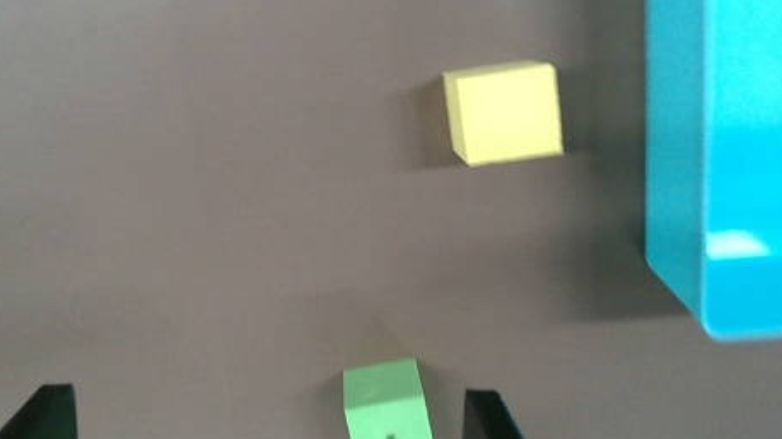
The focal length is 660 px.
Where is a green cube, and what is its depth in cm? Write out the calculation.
Pixel: (388, 419)
Opposite edges: (346, 428), (427, 411)
Apparent size = √((427 - 346)² + (428 - 411)²) = 83 px
Physical size ≈ 6.1 cm
Distance = focal length × physical size / apparent size = 660 × 6.1 / 83 = 48.5 cm
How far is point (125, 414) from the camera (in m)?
0.56
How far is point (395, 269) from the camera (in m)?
0.53
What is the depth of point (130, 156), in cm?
51.3
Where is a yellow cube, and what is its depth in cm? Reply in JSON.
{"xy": [504, 110], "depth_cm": 43.7}
